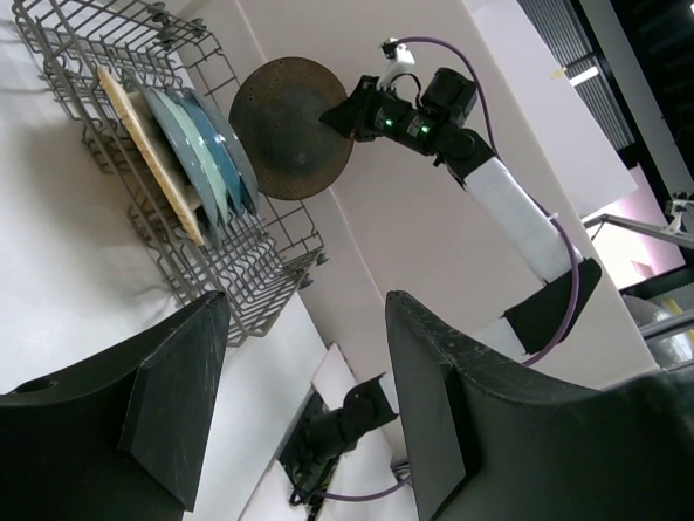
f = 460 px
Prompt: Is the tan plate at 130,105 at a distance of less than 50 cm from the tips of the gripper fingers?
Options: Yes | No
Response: Yes

